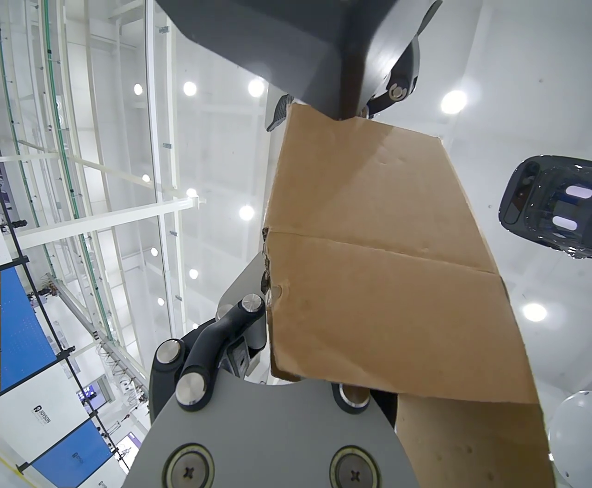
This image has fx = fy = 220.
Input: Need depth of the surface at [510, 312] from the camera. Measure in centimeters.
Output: About 7.6cm
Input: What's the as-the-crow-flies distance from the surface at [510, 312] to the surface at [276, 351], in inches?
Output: About 3.5in
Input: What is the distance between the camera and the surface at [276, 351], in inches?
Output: About 2.7in
